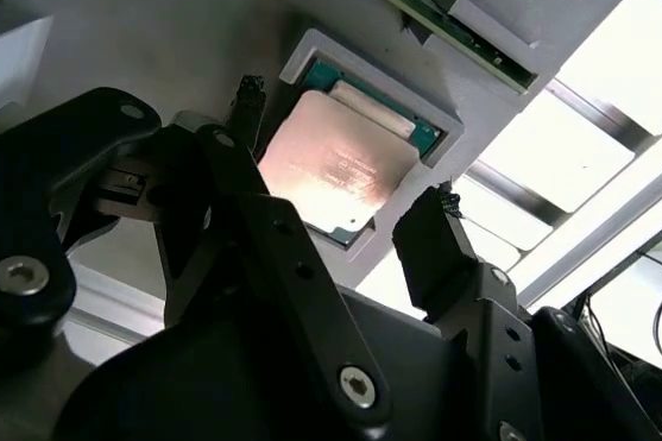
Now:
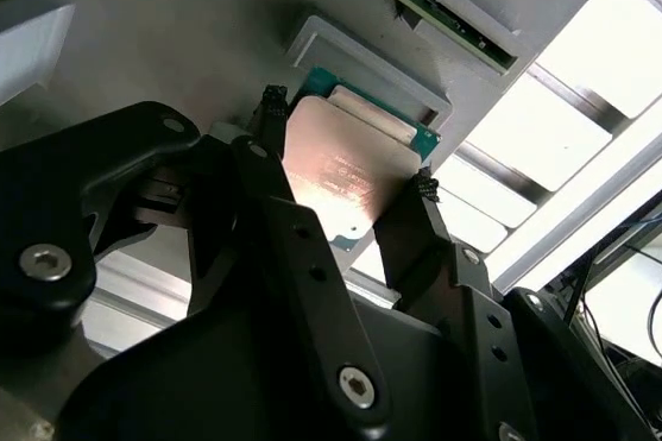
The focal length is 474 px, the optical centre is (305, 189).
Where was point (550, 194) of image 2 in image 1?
[567, 215]
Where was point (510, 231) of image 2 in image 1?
[523, 253]
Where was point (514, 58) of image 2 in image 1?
[533, 76]
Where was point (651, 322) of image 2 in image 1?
[657, 327]
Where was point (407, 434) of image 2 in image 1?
on the gripper
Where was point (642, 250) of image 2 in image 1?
[647, 253]
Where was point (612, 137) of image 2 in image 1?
[635, 155]
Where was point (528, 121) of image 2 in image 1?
[544, 139]
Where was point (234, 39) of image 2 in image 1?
[226, 53]
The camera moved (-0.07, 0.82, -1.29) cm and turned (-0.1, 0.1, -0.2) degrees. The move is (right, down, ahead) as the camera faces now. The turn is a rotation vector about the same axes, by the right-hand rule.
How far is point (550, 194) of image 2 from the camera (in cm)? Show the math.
Same point in image 1: (567, 215)
Lens distortion: small
Corrected for the turn = (567, 215) rotated by (0.1, -0.1, 0.2) degrees = (566, 215)
Parallax in y = 215 - 194 = 21 px
Pixels from centre = 215 - 189 = 26 px
Depth = (focal length * move down - pixels from centre * move ahead) / parallax = (474 * 0.82 - 26 * (-1.29)) / 21 = (388.68 - (-33.54)) / 21 = 422.22 / 21 = 20.1 cm
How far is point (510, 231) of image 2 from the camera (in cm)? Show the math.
Same point in image 1: (523, 253)
Lens distortion: small
Corrected for the turn = (523, 253) rotated by (0.1, -0.1, 0.2) degrees = (522, 253)
Parallax in y = 253 - 231 = 22 px
Pixels from centre = 253 - 189 = 64 px
Depth = (focal length * move down - pixels from centre * move ahead) / parallax = (474 * 0.82 - 64 * (-1.29)) / 22 = (388.68 - (-82.56)) / 22 = 471.24 / 22 = 21.4 cm
